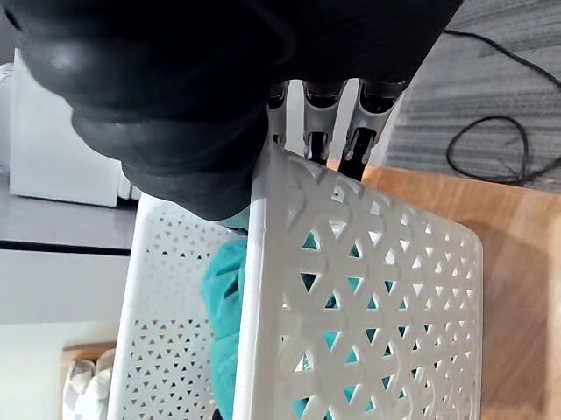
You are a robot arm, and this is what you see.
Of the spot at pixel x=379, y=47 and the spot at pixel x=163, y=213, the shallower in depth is the spot at pixel x=379, y=47.
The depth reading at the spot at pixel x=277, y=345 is 6 centimeters.
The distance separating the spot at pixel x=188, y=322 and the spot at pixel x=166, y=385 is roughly 6 centimeters.
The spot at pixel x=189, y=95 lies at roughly 5 centimeters from the camera.
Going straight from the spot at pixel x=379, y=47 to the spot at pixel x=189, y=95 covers 5 centimeters.
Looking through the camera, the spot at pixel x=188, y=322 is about 25 centimeters away.
